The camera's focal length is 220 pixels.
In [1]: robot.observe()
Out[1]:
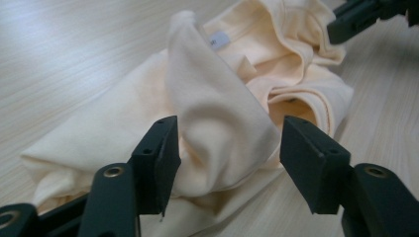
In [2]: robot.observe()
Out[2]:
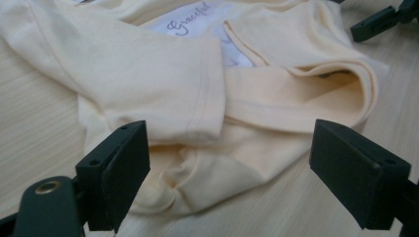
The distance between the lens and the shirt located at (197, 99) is 5.6 inches.
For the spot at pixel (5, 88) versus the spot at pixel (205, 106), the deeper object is the spot at pixel (5, 88).
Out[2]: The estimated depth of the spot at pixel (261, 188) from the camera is 5.2 inches.
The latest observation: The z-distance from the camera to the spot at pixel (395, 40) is 10.3 inches.
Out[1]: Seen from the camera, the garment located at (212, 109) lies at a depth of 4.0 inches.
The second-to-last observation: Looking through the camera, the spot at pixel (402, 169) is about 6.2 inches away.
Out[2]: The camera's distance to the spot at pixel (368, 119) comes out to 7.0 inches.
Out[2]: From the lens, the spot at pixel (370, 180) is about 2.5 inches away.
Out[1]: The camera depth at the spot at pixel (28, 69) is 8.3 inches.
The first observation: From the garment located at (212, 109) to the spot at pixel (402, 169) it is 6.2 inches.
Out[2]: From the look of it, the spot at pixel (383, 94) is 7.8 inches from the camera.
